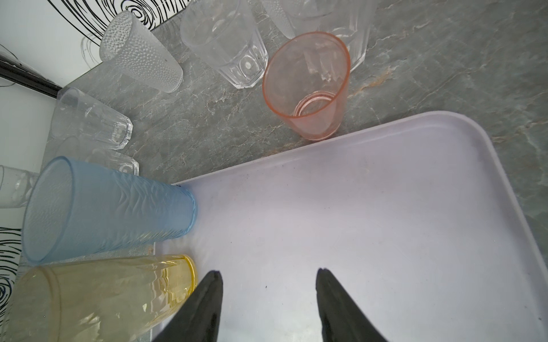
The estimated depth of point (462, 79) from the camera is 178 mm.
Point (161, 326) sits 256 mm from the camera.
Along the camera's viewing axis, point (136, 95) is 406 mm out.
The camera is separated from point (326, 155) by 213 mm.
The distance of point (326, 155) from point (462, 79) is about 137 mm.
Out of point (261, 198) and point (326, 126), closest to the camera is point (326, 126).
